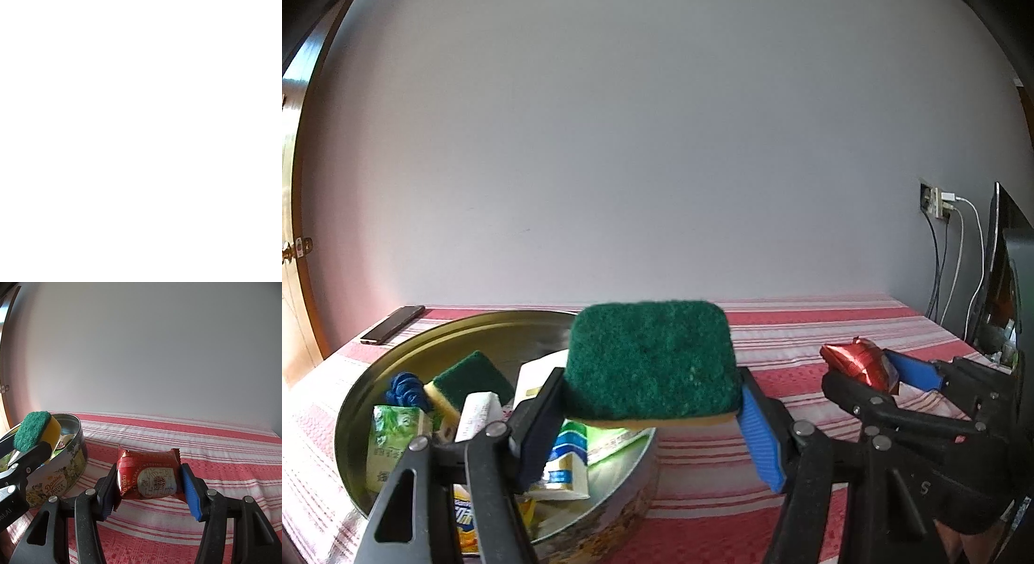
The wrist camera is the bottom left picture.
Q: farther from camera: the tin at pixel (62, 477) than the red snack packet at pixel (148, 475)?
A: yes
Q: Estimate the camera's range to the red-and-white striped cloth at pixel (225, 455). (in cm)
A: It's 22.4cm away.
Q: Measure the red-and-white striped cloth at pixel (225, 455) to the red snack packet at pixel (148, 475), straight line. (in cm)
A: They're about 21.6cm apart.
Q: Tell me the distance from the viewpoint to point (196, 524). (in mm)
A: Point (196, 524) sits about 123mm away.
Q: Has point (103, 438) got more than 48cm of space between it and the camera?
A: no
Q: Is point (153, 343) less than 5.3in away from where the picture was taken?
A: no
